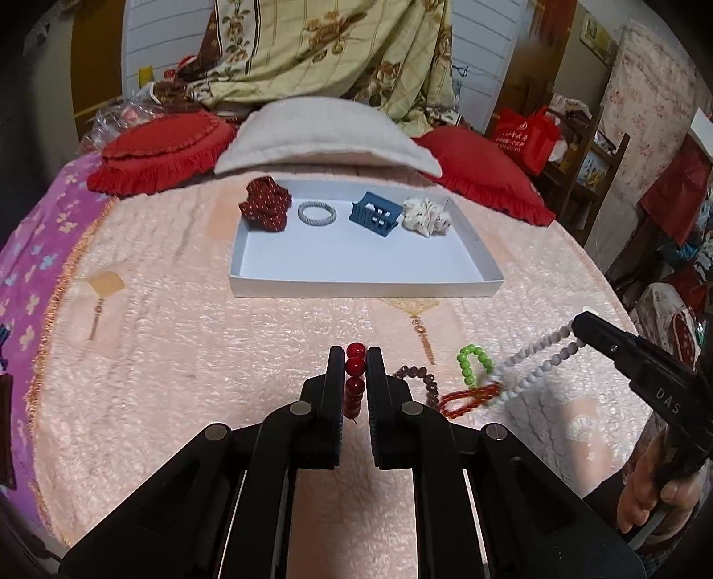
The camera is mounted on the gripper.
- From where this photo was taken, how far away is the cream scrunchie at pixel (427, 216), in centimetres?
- 39.2cm
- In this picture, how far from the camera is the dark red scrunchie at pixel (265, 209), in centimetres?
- 32.5cm
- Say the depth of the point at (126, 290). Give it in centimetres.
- 24.9cm
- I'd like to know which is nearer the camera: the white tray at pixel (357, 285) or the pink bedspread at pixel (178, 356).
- the pink bedspread
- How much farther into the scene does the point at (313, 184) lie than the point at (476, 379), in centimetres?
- 14.6cm
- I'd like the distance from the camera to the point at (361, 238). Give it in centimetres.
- 37.3cm
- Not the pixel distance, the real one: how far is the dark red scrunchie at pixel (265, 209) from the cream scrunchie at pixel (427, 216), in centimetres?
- 23.2cm
